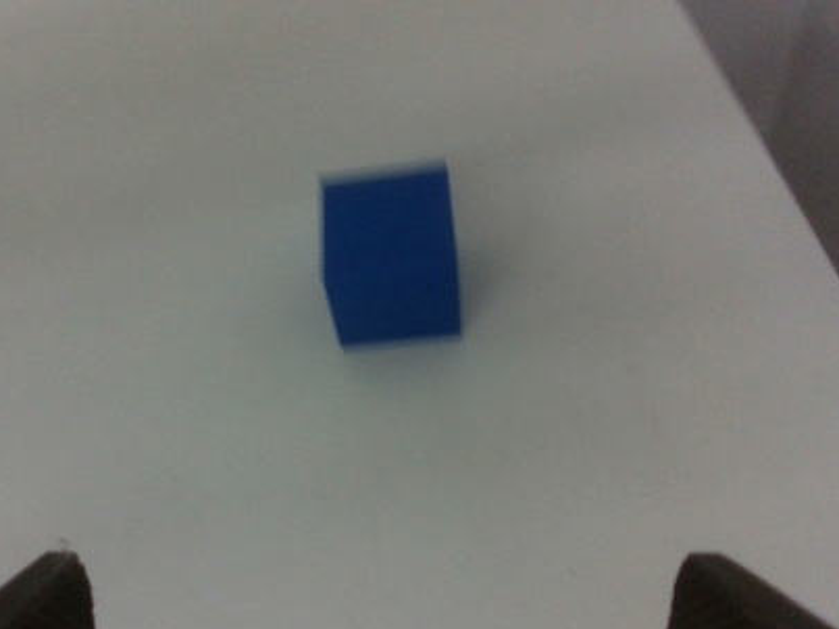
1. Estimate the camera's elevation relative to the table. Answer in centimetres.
The camera is at 31.0 centimetres.
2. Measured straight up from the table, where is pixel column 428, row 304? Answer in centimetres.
Its height is 2.2 centimetres.
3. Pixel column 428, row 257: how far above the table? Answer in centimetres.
Its height is 5.0 centimetres.
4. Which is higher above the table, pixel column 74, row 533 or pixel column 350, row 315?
Pixel column 350, row 315 is higher.
